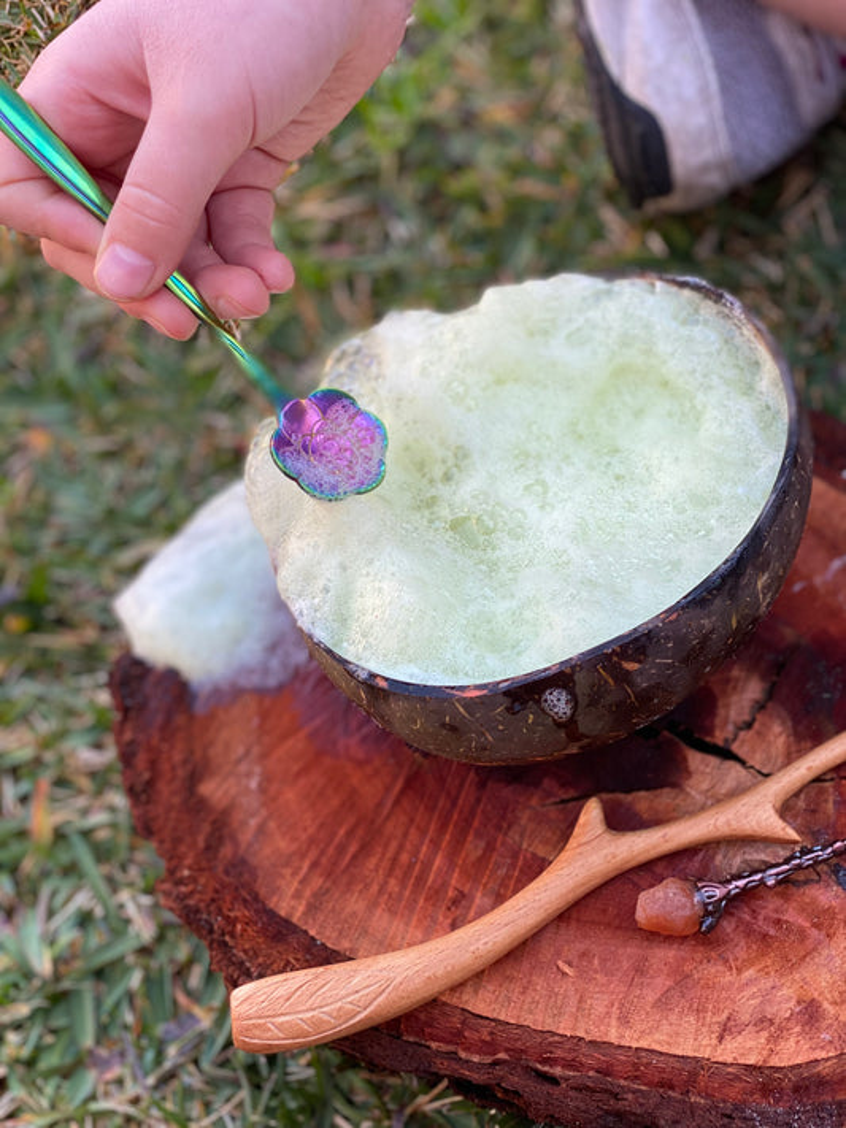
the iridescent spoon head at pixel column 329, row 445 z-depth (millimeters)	381
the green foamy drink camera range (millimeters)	391
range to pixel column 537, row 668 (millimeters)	359
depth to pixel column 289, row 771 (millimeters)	423
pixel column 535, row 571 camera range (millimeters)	373
